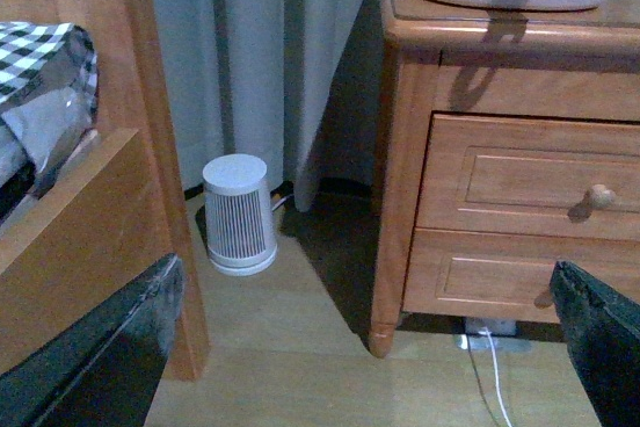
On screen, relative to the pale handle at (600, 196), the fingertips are lower.
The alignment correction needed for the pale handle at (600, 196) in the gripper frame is 0.265 m right and 0.177 m down.
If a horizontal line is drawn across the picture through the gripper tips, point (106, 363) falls below it.
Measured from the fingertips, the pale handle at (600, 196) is 0.444 m away.
